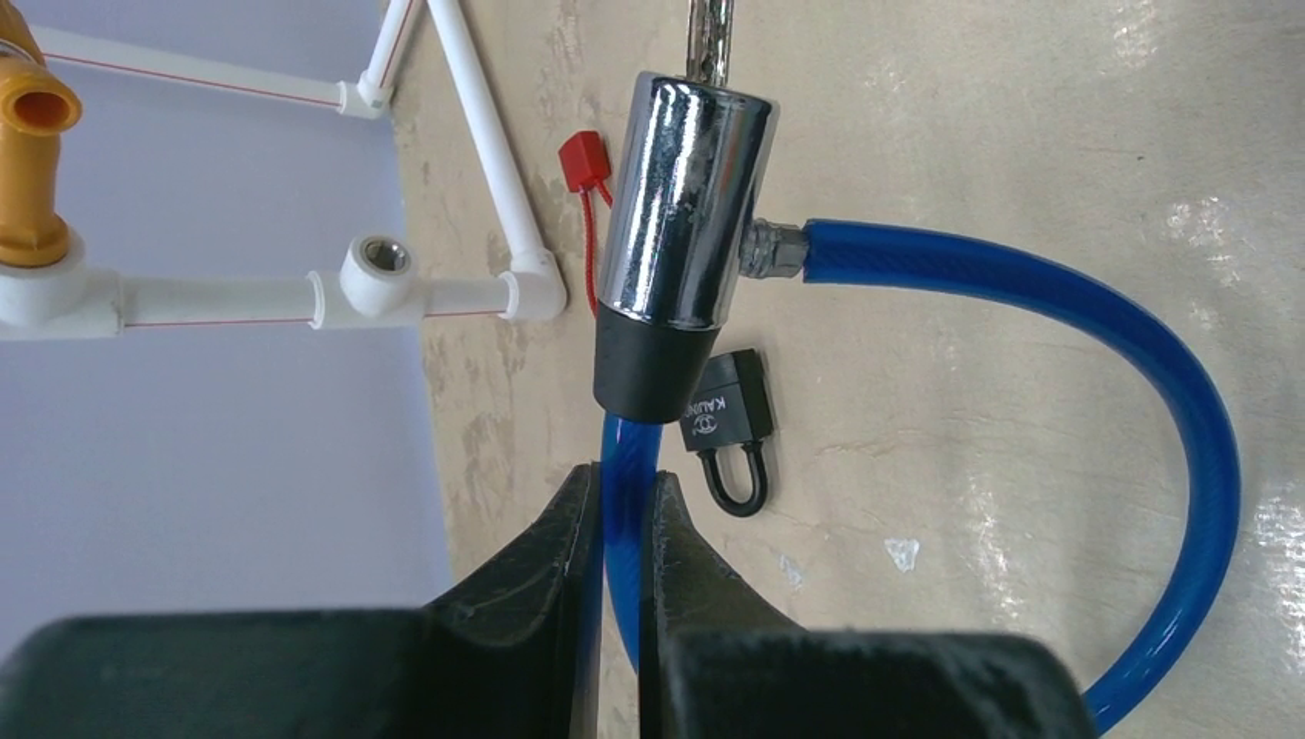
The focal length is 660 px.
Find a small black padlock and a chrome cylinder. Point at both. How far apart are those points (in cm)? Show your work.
Small black padlock: pixel (727, 419), depth ≈ 34.9 cm
Chrome cylinder: pixel (699, 130), depth ≈ 9.4 cm
Gap across the image ≈ 6.5 cm
Depth gap = 34.9 - 9.4 = 25.5 cm
Straight-line distance = √(gap across the image² + depth gap²) = √(6.5² + 25.5²) = 26.3 cm
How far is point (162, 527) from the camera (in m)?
0.564
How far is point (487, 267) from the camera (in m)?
0.582
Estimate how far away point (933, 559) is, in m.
0.295
